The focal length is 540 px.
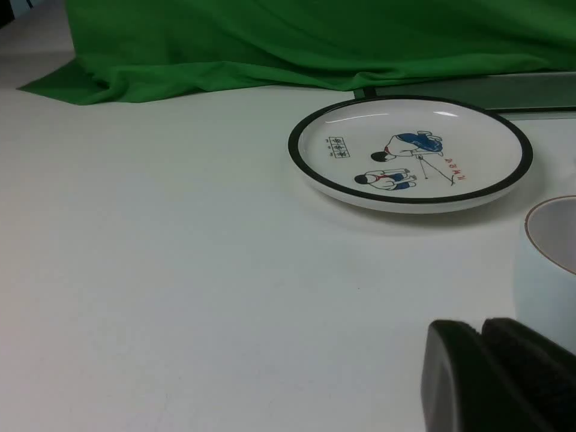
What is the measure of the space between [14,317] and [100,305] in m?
0.052

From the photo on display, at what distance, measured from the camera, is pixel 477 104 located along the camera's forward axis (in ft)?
1.814

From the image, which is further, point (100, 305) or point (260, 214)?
point (260, 214)

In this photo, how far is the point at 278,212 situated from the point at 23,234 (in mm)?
193

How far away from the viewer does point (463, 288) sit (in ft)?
1.100

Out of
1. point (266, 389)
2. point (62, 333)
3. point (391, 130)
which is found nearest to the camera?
point (266, 389)

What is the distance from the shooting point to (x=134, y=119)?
566 mm

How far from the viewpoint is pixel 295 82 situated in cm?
61.6

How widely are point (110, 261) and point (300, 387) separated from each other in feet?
0.551

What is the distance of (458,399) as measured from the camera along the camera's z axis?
0.090m

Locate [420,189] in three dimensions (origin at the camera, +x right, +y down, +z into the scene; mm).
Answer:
(101, -20, 419)

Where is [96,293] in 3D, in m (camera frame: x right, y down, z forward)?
(-0.123, 0.050, 0.343)

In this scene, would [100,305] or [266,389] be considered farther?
[100,305]

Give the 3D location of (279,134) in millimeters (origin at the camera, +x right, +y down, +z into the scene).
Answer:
(-8, -79, 521)

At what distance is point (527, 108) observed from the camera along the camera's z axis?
0.541 m

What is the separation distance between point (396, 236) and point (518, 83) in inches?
12.31

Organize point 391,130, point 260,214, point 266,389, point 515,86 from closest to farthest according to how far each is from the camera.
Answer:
point 266,389
point 260,214
point 391,130
point 515,86

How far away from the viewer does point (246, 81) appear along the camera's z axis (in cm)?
62.3

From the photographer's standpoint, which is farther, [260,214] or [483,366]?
[260,214]

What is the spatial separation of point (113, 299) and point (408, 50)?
1.450 feet

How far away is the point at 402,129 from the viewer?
0.500 metres

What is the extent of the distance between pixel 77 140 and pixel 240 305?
0.298 metres

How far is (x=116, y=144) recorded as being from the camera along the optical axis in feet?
1.697
